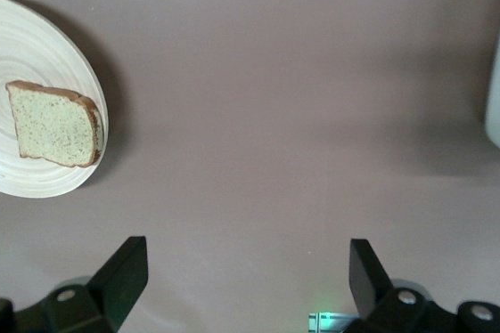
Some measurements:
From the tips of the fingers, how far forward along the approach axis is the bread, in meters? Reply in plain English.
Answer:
About 0.317 m along the axis.
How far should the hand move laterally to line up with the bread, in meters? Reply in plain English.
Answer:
My estimate is 0.284 m to the left.
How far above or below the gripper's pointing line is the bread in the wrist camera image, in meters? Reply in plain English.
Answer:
Around 0.014 m up, I think.
